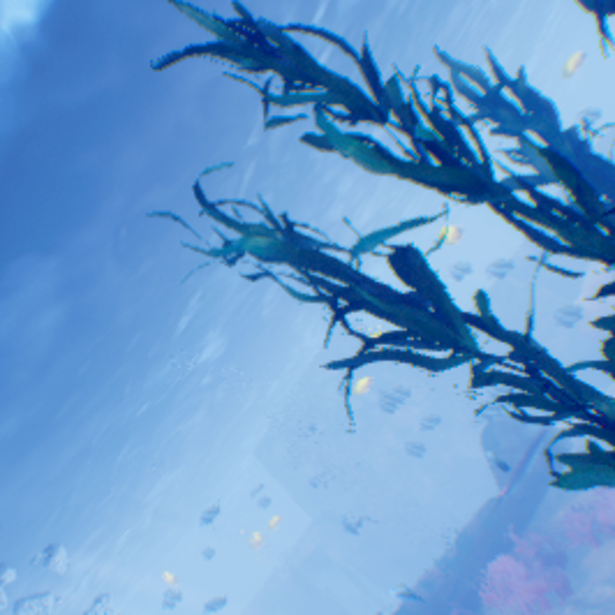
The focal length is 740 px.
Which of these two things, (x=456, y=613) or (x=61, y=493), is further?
(x=61, y=493)

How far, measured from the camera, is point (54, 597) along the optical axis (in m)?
31.1

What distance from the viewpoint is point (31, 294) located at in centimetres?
1374

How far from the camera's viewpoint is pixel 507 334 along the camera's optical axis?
4951 mm

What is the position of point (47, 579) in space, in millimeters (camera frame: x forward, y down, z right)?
(28043, 11206, -10659)

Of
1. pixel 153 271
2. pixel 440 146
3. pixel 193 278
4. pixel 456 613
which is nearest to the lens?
pixel 440 146

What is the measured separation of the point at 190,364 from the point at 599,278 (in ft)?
46.1

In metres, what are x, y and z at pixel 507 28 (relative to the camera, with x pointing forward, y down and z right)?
(36.76, -12.04, 8.20)

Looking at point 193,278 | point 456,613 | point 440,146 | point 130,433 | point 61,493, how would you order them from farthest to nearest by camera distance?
point 130,433
point 61,493
point 193,278
point 456,613
point 440,146

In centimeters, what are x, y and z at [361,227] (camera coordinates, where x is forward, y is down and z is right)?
(3727, -363, 217)

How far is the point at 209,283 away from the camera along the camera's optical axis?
22708 millimetres

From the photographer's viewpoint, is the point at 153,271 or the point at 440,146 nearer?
the point at 440,146

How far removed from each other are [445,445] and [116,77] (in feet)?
84.4

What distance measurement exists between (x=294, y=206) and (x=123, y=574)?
28188mm

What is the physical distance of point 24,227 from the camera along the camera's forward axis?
12238 mm

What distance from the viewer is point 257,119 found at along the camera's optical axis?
1835 centimetres

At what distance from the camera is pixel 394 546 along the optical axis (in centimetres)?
3370

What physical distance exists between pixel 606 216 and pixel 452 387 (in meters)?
30.9

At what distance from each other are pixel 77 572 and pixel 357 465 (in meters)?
14.2

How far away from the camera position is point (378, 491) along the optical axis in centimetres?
3534

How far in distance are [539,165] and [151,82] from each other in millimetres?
7991

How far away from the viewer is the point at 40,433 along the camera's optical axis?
18.3m
